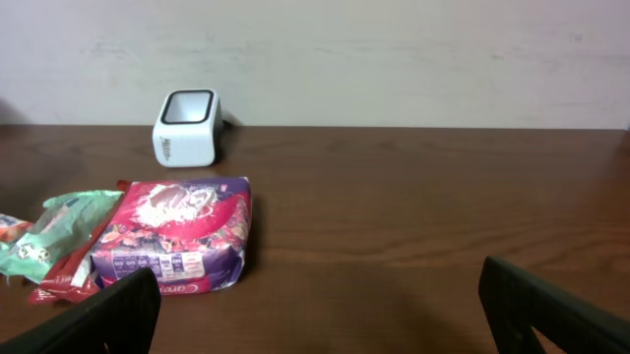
Operator: In the photo, does the white barcode scanner need to be moved right or left to come in line with the stationary gripper?
Robot: Right
Operator: Direction in the image for moving the green packet to the white barcode scanner? Answer up or down.
Robot: Up
Operator: Left or right: which way does the green packet travel to reach the white barcode scanner in this shot?
Robot: Right
